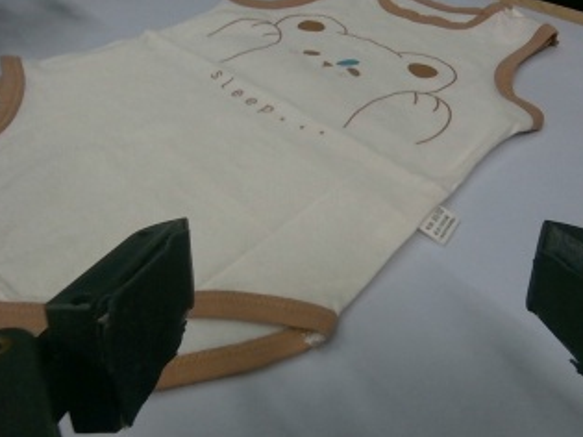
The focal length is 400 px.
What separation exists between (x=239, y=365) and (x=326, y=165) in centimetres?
11.1

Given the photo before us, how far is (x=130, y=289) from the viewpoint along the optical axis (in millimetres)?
70

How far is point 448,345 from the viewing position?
0.454ft

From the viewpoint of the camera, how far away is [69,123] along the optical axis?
24.7 centimetres

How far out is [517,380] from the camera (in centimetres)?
12.8

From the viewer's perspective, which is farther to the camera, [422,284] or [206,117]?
[206,117]

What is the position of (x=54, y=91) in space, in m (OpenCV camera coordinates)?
(-0.155, -0.083, 0.274)

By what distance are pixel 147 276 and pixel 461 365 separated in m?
0.110

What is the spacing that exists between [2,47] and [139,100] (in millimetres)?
157

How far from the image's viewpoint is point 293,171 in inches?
8.12

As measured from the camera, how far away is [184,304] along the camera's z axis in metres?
0.088

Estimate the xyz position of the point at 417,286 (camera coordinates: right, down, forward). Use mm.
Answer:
(50, 27, 156)

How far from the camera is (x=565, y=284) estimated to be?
0.077 m

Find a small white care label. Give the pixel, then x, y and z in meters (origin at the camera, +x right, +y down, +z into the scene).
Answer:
(439, 224), at (0.067, 0.003, 0.176)

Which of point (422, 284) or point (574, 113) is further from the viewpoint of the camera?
point (574, 113)

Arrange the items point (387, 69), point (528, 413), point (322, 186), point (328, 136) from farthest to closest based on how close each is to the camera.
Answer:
point (387, 69) → point (328, 136) → point (322, 186) → point (528, 413)

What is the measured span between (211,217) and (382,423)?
4.36 inches

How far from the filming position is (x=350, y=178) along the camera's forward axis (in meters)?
0.200
